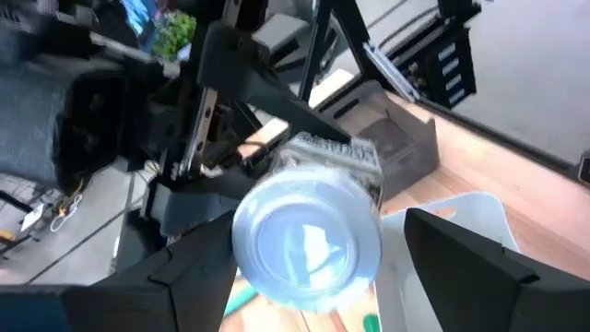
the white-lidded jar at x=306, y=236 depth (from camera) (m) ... 0.08
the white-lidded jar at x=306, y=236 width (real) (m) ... 0.04
